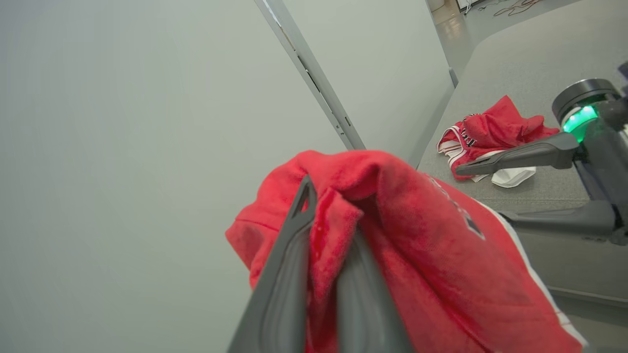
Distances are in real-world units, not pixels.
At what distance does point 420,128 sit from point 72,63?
1.148 metres

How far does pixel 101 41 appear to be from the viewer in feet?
1.276

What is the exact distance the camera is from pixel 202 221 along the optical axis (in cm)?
49.9

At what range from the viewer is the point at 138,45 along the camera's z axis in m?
0.426

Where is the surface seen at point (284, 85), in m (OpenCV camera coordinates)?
(-0.081, -0.228, 0.651)

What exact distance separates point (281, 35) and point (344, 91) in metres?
0.263

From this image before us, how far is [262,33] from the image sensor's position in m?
0.611

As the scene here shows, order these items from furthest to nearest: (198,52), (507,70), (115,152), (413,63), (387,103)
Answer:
1. (413,63)
2. (387,103)
3. (507,70)
4. (198,52)
5. (115,152)

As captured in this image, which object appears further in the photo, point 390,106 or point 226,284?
point 390,106

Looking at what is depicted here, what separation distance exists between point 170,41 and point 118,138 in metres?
0.217

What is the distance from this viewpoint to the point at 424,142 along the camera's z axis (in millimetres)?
1119

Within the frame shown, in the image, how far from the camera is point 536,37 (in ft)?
2.482

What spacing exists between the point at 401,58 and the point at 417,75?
139mm

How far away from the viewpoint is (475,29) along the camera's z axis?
7.636ft

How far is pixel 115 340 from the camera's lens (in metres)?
0.391

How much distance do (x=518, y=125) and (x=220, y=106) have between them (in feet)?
1.935

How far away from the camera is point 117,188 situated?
1.325 ft

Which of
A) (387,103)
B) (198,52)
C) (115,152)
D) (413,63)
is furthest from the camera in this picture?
(413,63)

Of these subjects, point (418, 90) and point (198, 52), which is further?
point (418, 90)

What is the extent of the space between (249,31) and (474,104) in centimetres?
64.5

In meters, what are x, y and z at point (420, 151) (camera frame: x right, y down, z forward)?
(0.492, -0.080, 1.095)

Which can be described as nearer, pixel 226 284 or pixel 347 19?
pixel 226 284

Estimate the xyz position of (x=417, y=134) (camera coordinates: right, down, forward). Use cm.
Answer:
(47.2, -15.7, 108.0)
